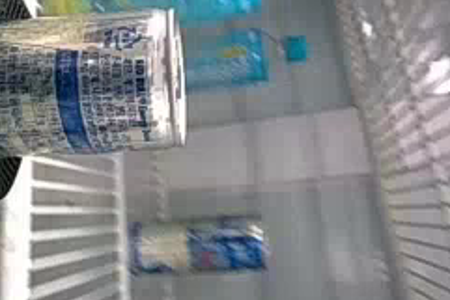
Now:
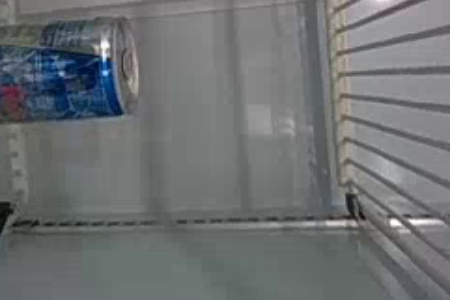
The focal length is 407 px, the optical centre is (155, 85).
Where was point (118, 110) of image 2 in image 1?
[260, 265]
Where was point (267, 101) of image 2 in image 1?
[349, 256]
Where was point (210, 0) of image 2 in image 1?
[299, 183]
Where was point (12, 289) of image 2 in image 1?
out of view
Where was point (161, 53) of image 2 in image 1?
[267, 219]
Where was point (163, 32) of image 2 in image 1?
[268, 204]
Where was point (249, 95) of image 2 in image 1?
[335, 251]
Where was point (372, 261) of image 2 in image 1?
out of view
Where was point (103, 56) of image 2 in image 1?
[255, 238]
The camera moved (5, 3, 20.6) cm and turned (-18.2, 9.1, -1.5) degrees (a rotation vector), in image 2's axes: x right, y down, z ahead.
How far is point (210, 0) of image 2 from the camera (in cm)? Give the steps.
Same point in image 1: (299, 183)
Lens distortion: small
Without the rotation = (299, 183) rotated by (18.2, -9.1, 1.5) degrees = (226, 53)
Disparity in y = 53 - 0 = 53 px
Pixels from centre = 53 - 85 = -32 px
Depth = (focal length * move down - pixels from centre * move ahead) / disparity = (407 * 3 - (-32) * 20.6) / 53 = (1221 - (-659.2)) / 53 = 1880.2 / 53 = 35.5 cm
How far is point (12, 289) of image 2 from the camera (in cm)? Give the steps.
Same point in image 1: out of view, so can't triangulate
Depth: about 24.0 cm
